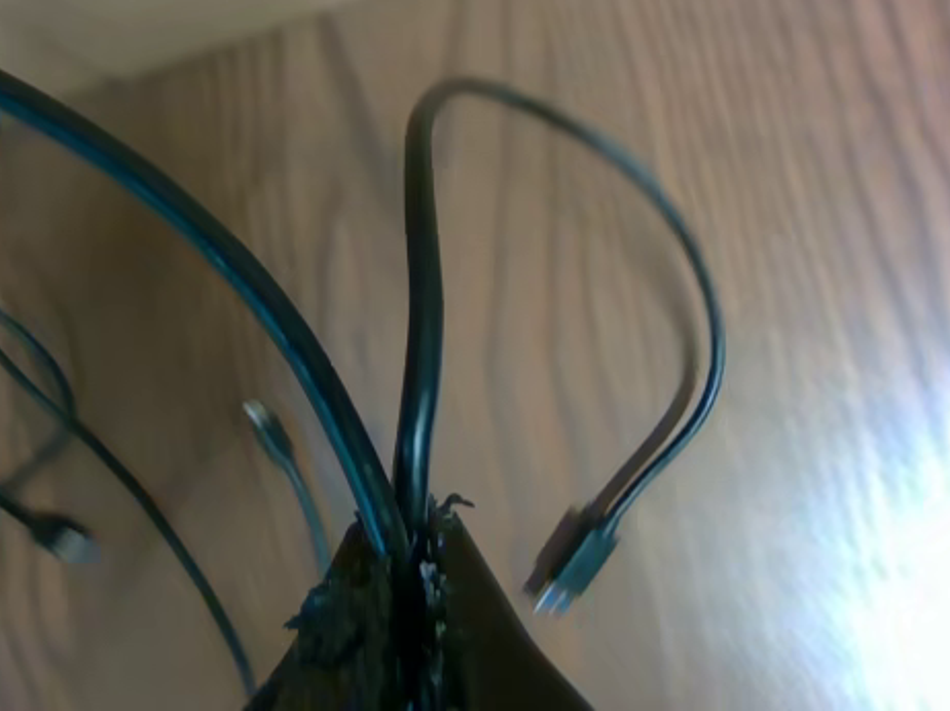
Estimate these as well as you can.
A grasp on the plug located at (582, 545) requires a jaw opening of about 2.1 cm.
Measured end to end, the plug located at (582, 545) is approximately 4.5 cm.
